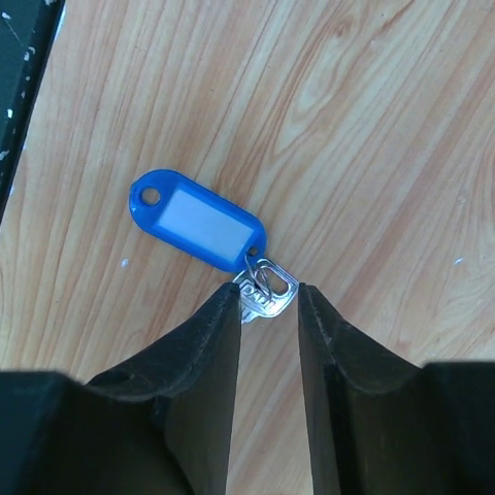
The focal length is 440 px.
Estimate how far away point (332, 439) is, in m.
0.071
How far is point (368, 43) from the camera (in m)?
0.139
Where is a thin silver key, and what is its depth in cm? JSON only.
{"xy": [262, 303], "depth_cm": 16.5}
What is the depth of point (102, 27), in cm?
12.3
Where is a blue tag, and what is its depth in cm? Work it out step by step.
Position in the image: (180, 211)
Edge pixels: (131, 186), (263, 254)
Apparent span = sqrt((263 - 131)**2 + (254 - 186)**2) = 148 px
Physical span ~ 5.0 cm
Distance from the camera = focal length * physical span / apparent span = 440 * 5.0 / 148 = 14.9 cm
